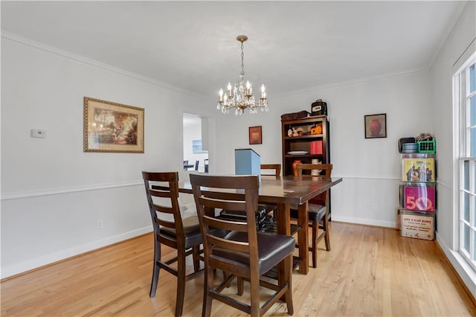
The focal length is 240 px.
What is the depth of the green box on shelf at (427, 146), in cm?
315.6
